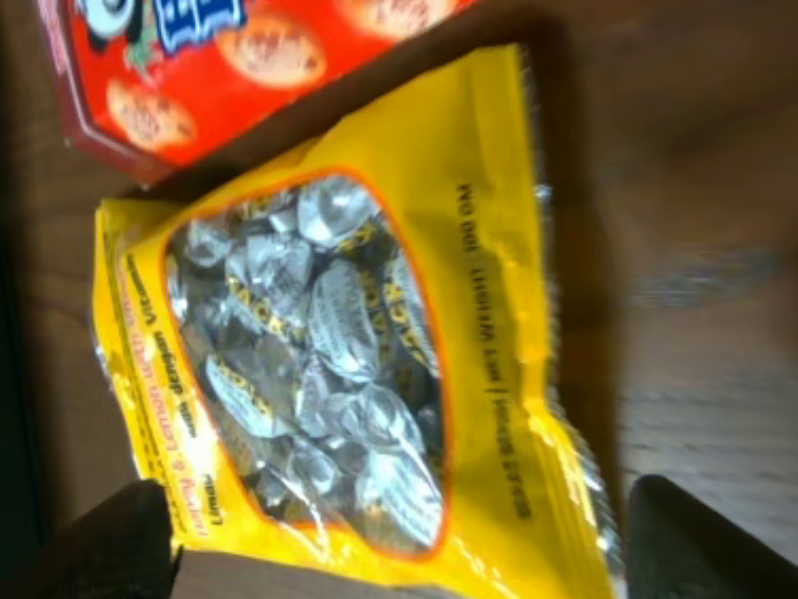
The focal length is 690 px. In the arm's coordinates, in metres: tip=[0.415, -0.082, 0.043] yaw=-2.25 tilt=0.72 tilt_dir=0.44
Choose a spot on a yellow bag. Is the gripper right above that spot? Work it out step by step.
Yellow bag: pixel (321, 306)
Spot straight below the gripper: (512, 456)
Gap right in the image ≈ -0.042 m
Gap up in the image ≈ 0.022 m
Image right, in the arm's axes = (cos(yaw), sin(yaw)) = (cos(-2.25), sin(-2.25)) = (-0.628, -0.778)
Image up, in the arm's axes = (-sin(yaw), cos(yaw)) = (0.778, -0.628)
Move = gap right × image right + gap up × image up = -0.042 × (-0.628, -0.778) + 0.022 × (0.778, -0.628) = (0.043, 0.019) m
Goal = tip + move = (0.415, -0.082) + (0.043, 0.019) = (0.458, -0.063) m
Length of the move = √(0.043² + 0.019²) = 0.047 m
Lined up (within 0.02 m)? 0.047 ≥ 0.02, so no
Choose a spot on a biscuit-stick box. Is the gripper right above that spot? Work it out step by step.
Biscuit-stick box: pixel (217, 3)
Spot straight below the gripper: (512, 456)
Gap right in the image ≈ -0.054 m
Gap up in the image ≈ 0.081 m
Image right, in the arm's axes = (cos(yaw), sin(yaw)) = (cos(-2.25), sin(-2.25)) = (-0.628, -0.778)
Image up, in the arm's axes = (-sin(yaw), cos(yaw)) = (0.778, -0.628)
Move = gap right × image right + gap up × image up = -0.054 × (-0.628, -0.778) + 0.081 × (0.778, -0.628) = (0.097, -0.009) m
Goal = tip + move = (0.415, -0.082) + (0.097, -0.009) = (0.512, -0.091) m
Length of the move = √(0.097² + (-0.009)²) = 0.097 m
Lined up (within 0.02 m)? 0.097 ≥ 0.02, so no
